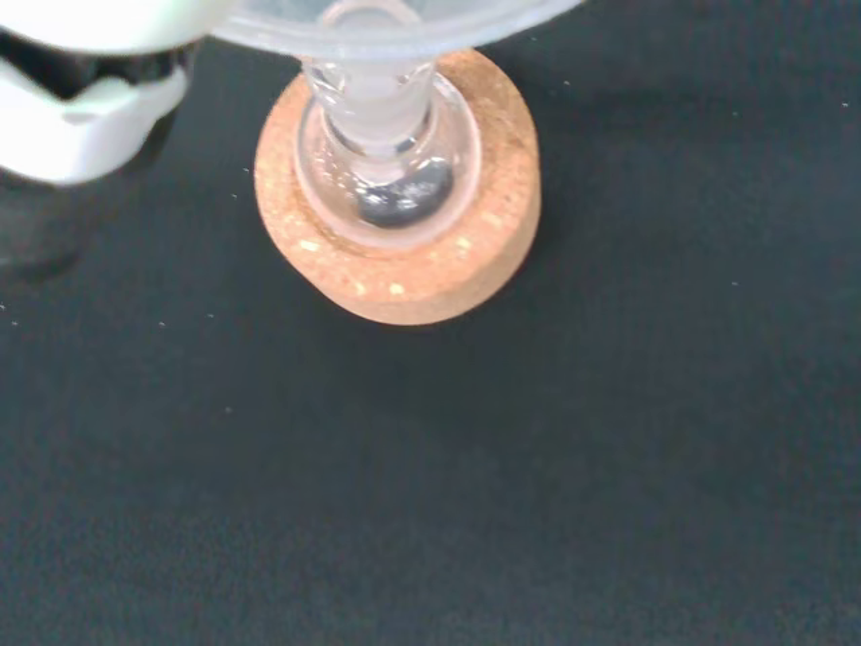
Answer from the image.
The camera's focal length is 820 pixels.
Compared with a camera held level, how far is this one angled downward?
74°
